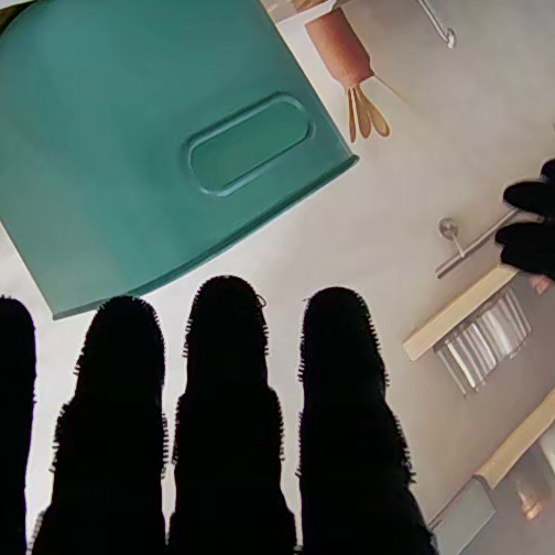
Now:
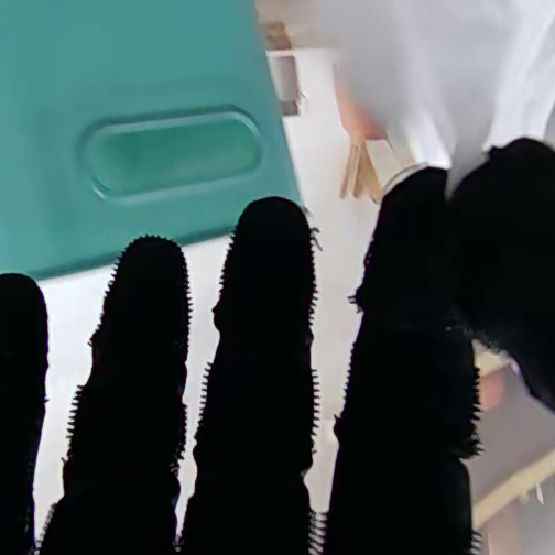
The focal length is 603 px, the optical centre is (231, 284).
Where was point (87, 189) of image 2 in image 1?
[198, 192]
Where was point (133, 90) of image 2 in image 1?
[204, 106]
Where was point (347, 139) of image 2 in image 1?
[341, 86]
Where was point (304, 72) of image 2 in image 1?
[284, 40]
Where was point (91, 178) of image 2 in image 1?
[198, 183]
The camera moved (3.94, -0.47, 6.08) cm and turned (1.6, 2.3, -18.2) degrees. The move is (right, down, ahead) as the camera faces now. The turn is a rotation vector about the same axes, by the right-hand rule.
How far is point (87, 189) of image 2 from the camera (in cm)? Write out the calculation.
In image 1: (198, 192)
Lens distortion: small
With the camera's turn undone = (198, 192) rotated by (-1.6, -2.3, 18.2) degrees = (202, 199)
Shift in x = 202 - 87 = 115 px
Pixels from centre = 202 - 231 = -29 px
Depth = (focal length × move right - pixels from centre × move ahead) / shift = (603 × 3.94 - (-29) × 6.08) / 115 = (2375.82 - (-176.32)) / 115 = 2552.14 / 115 = 22.2 cm
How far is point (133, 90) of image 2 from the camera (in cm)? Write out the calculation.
In image 1: (204, 106)
Lens distortion: small
With the camera's turn undone = (204, 106) rotated by (-1.6, -2.3, 18.2) degrees = (234, 120)
Shift in x = 234 - 133 = 101 px
Pixels from centre = 234 - 231 = 3 px
Depth = (focal length × move right - pixels from centre × move ahead) / shift = (603 × 3.94 - 3 × 6.08) / 101 = (2375.82 - 18.24) / 101 = 2357.58 / 101 = 23.3 cm
